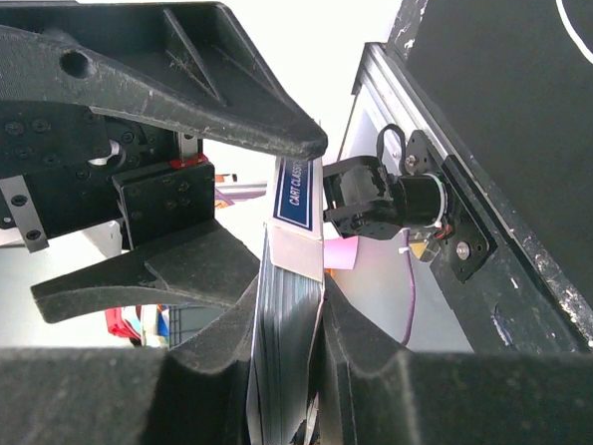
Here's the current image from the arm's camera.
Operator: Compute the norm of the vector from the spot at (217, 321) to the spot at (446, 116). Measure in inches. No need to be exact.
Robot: 17
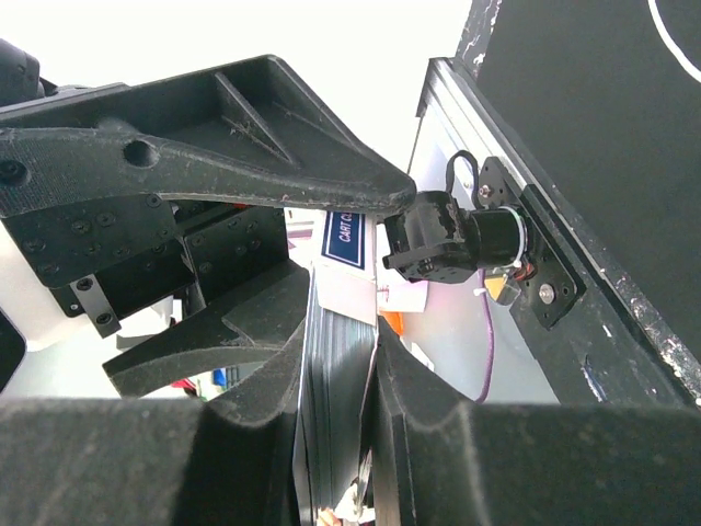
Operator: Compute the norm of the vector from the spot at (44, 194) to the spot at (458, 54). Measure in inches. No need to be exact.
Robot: 22
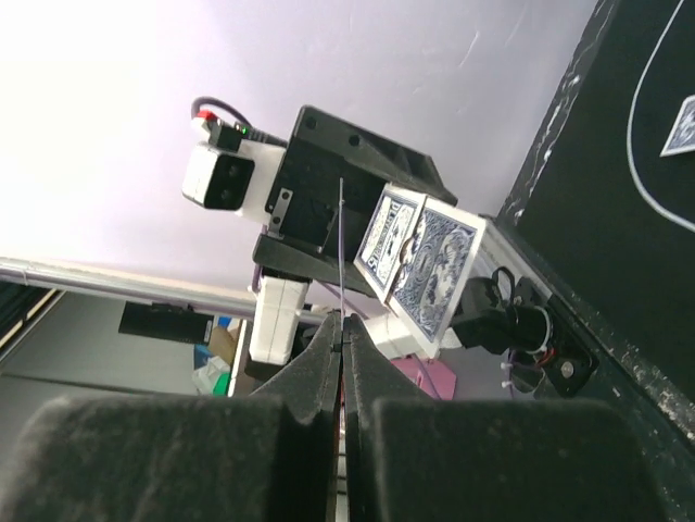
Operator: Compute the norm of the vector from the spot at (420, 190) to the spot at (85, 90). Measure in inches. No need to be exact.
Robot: 27
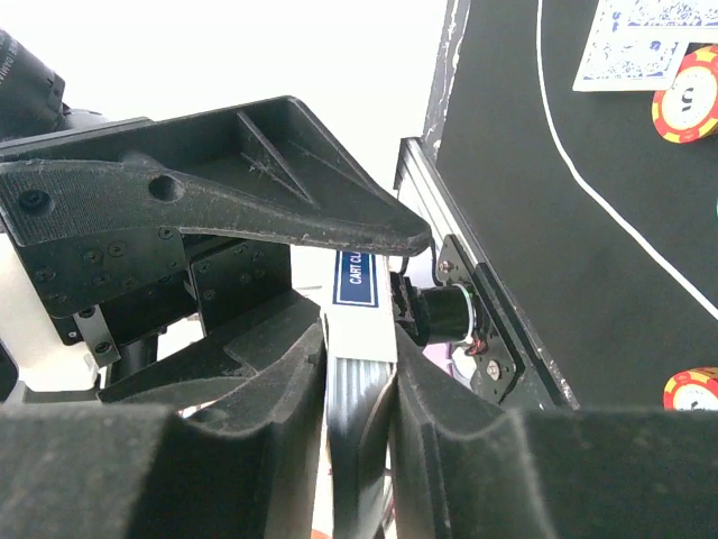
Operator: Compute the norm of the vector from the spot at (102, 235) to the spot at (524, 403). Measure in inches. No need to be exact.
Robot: 15
